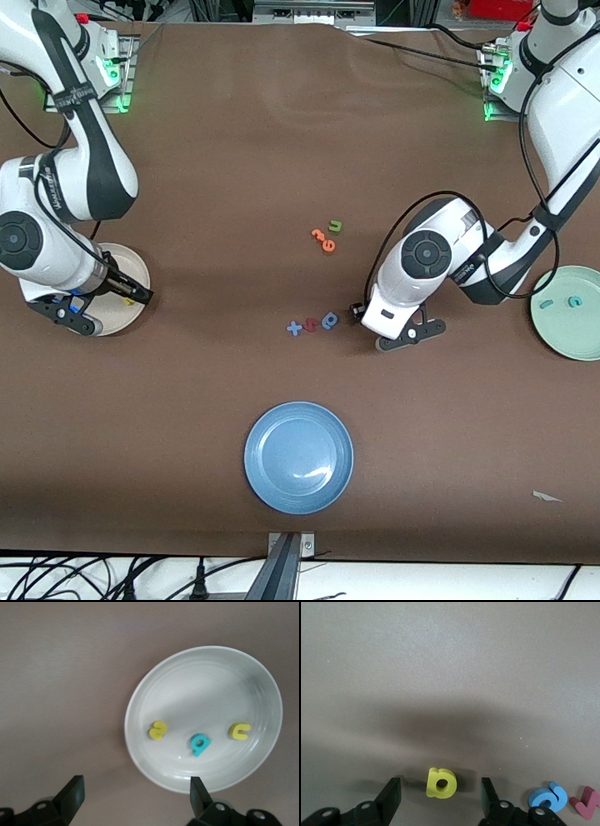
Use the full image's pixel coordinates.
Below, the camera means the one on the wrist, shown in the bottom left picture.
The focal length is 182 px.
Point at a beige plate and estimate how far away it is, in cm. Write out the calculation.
Pixel: (205, 663)
Endpoints: (124, 724), (282, 715)
Size in pixels = sqrt((282 - 124)^2 + (724 - 715)^2) = 158 px
True size ≈ 19.5 cm
Distance = focal length * true size / size in pixels = 182 * 19.5 / 158 = 22.5 cm
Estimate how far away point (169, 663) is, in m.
0.207
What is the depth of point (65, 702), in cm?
23.4
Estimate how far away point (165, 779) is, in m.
0.255
